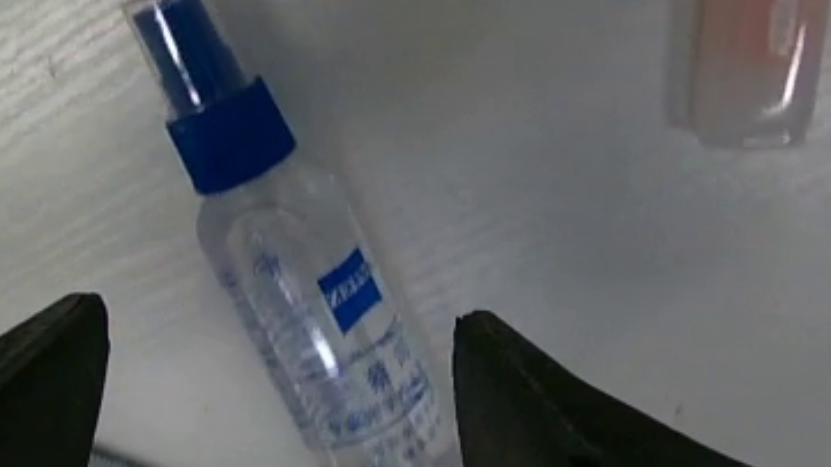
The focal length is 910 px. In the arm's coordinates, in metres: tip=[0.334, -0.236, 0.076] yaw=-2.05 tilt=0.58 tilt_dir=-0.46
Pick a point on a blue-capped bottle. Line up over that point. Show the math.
Blue-capped bottle: at (307, 327)
Spot straight below the gripper: (282, 255)
Error right in the picture ~ 0.005 m
Error up in the picture ~ -0.016 m
Picture right, in the arm's axes = (cos(yaw), sin(yaw)) = (cos(-2.05), sin(-2.05)) = (-0.461, -0.887)
Picture up, in the arm's axes = (-sin(yaw), cos(yaw)) = (0.887, -0.461)
Move = error right * picture right + error up * picture up = 0.005 * (-0.461, -0.887) + (-0.016) * (0.887, -0.461) = (-0.016, 0.003) m
Goal = tip + move = (0.334, -0.236) + (-0.016, 0.003) = (0.318, -0.233) m
Length of the move = sqrt((-0.016)**2 + 0.003**2) = 0.016 m
Already lined up (within 0.02 m)? 0.016 < 0.02, so yes
